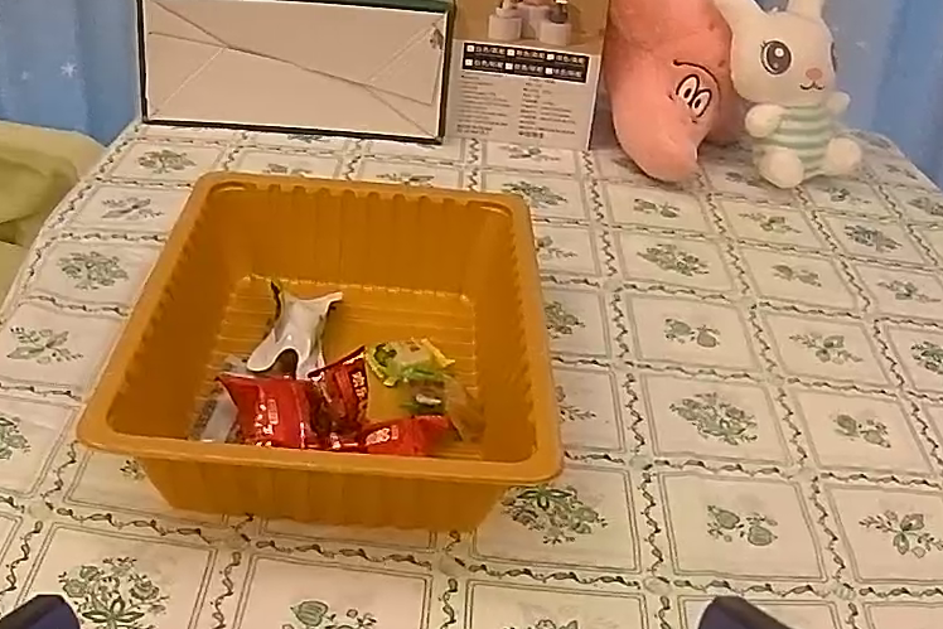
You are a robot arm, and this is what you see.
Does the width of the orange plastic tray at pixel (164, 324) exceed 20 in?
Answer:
nope
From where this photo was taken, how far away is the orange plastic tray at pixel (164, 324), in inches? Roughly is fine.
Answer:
19 in
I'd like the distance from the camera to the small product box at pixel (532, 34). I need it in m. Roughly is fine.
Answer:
0.77 m
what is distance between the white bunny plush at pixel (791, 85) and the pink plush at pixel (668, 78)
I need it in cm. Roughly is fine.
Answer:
11 cm
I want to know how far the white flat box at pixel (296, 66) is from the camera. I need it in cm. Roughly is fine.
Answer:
78 cm
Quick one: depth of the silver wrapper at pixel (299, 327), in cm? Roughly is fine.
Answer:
54 cm
